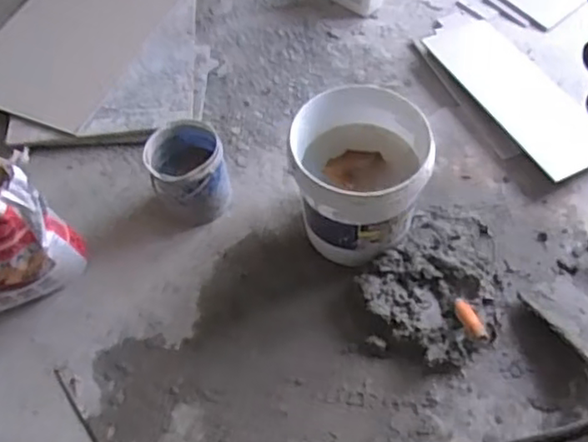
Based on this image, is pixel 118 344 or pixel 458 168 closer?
pixel 118 344

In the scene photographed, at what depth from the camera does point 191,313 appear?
1469mm

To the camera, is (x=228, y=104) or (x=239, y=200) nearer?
(x=239, y=200)

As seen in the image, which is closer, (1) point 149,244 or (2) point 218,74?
(1) point 149,244

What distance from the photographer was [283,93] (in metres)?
1.793

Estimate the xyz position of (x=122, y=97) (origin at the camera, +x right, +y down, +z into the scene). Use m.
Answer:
(-0.435, -0.318, 1.723)

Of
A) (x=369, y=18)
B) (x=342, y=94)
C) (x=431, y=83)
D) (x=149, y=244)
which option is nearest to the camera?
(x=342, y=94)

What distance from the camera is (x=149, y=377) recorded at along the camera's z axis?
141.1cm

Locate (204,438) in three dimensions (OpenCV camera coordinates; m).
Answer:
(-0.167, 0.414, 1.335)

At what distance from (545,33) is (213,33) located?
0.959m

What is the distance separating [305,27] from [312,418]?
3.673 ft

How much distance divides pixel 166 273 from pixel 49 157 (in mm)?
446

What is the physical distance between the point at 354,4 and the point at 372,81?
0.297 meters

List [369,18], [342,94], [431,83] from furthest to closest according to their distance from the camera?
[369,18] > [431,83] > [342,94]

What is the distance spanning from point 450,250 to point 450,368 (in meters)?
0.249

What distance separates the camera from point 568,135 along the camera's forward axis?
1690mm

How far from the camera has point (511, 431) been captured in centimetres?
128.2

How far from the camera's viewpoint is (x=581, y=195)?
60.57 inches

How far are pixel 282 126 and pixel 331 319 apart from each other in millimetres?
564

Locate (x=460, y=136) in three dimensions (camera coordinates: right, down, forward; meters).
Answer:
(0.433, -0.217, 1.668)

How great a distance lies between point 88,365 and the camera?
143.3cm

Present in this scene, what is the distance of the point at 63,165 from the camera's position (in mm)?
1702

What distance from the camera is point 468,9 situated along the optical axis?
190.0 cm
